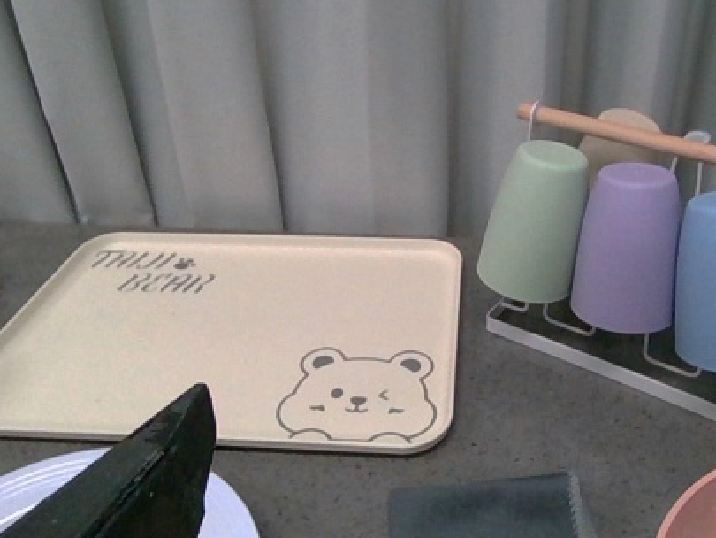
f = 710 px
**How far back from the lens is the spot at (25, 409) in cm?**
Approximately 56.1 centimeters

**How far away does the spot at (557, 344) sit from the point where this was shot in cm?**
Approximately 56.2 centimeters

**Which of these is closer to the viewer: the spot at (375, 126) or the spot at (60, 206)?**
The spot at (375, 126)

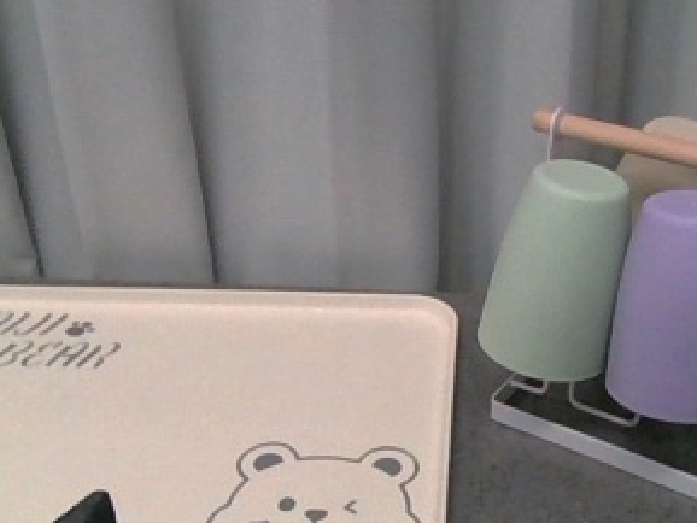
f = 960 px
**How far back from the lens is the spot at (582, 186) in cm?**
Approximately 50.7 centimeters

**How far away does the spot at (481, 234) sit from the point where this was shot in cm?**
Approximately 72.8 centimeters

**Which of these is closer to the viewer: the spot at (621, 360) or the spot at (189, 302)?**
The spot at (621, 360)

